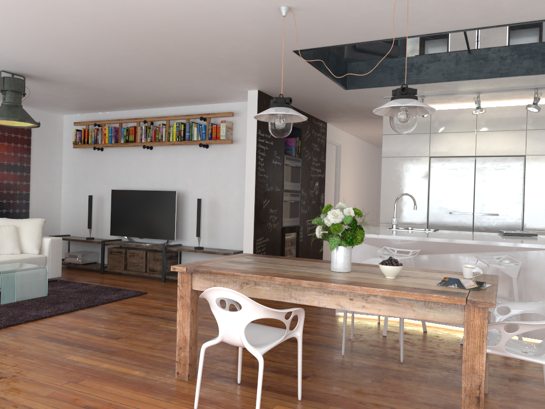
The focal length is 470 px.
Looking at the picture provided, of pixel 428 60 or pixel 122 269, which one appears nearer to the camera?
pixel 428 60

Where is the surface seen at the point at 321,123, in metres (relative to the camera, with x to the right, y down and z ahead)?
(0.80, -1.31, 7.68)

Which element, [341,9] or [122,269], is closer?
[341,9]

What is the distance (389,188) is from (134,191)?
3691 millimetres

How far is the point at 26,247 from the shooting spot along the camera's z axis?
598 centimetres

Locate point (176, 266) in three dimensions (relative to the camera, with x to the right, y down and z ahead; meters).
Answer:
(-0.62, 0.40, 3.06)

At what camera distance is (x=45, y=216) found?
303 inches

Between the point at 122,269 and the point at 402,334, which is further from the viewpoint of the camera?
the point at 122,269

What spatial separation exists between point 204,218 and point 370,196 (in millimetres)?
5055

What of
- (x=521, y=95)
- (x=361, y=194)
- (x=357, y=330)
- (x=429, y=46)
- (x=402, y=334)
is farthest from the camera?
(x=361, y=194)

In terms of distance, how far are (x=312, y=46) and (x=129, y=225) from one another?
167 inches

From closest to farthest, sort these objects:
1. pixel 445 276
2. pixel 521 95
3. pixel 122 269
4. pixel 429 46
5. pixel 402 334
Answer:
pixel 445 276 → pixel 402 334 → pixel 429 46 → pixel 521 95 → pixel 122 269

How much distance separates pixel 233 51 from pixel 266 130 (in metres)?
1.74

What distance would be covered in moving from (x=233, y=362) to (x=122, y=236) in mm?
4497

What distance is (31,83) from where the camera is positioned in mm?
5745

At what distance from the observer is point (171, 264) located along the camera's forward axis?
6735 mm

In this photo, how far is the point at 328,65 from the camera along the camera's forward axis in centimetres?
493

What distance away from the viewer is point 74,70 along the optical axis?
5.05 metres

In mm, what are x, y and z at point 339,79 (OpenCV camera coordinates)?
(752, -1399, 5270)

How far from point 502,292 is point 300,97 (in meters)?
3.30

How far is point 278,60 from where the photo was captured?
4.48m

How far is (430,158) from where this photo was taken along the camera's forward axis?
6276mm

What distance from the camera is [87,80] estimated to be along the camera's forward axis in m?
5.50
